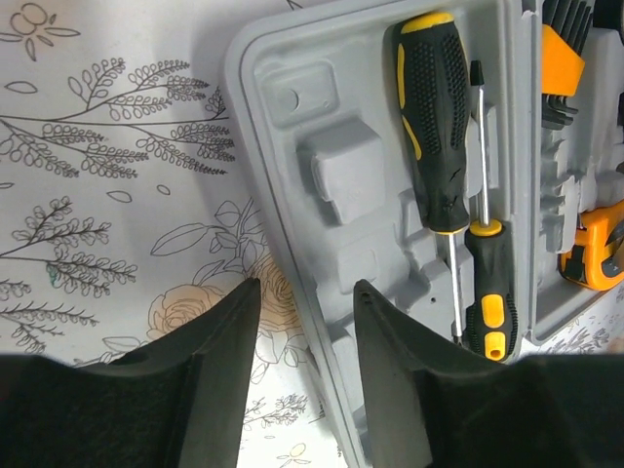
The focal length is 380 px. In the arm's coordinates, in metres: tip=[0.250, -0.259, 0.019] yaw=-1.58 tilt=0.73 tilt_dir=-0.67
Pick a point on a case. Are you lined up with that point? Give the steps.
Case: pixel (308, 80)
Where the gripper would land if lowered vertically: (304, 285)
Error right in the image ≈ 0.006 m
Error up in the image ≈ 0.075 m
Image right, in the arm's axes = (cos(yaw), sin(yaw)) = (cos(-1.58), sin(-1.58)) = (-0.009, -1.000)
Image up, in the arm's axes = (-sin(yaw), cos(yaw)) = (1.000, -0.009)
Move = error right × image right + error up × image up = 0.006 × (-0.009, -1.000) + 0.075 × (1.000, -0.009) = (0.075, -0.007) m
Target = tip + move = (0.250, -0.259) + (0.075, -0.007) = (0.325, -0.266) m
Length of the move = √(0.075² + (-0.007)²) = 0.075 m
Lined up (within 0.02 m)? 0.075 ≥ 0.02, so no
